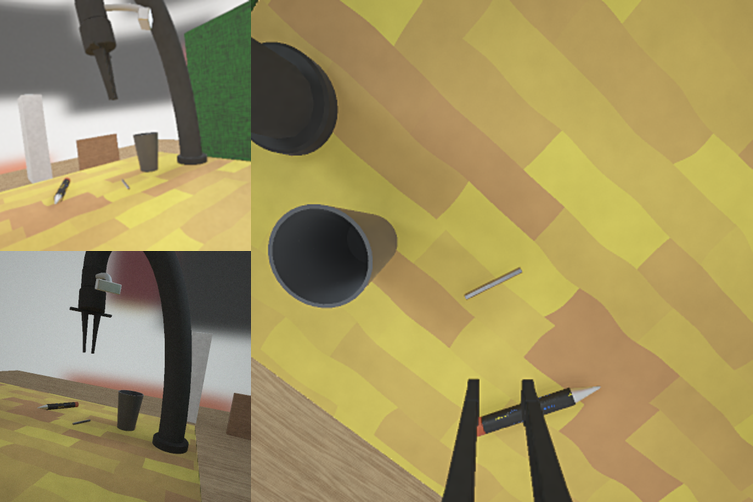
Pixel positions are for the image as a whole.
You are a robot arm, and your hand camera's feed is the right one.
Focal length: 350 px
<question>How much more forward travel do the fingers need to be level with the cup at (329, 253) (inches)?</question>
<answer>Roughly 6.7 in.</answer>
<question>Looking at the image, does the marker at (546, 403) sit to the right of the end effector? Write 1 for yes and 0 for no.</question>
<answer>1</answer>
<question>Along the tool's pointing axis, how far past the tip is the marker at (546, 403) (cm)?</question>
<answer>Close to 16.8 cm.</answer>
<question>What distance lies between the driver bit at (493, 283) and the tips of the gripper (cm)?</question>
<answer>About 19.7 cm straight-line.</answer>
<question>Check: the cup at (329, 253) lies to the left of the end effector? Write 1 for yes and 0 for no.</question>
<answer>1</answer>
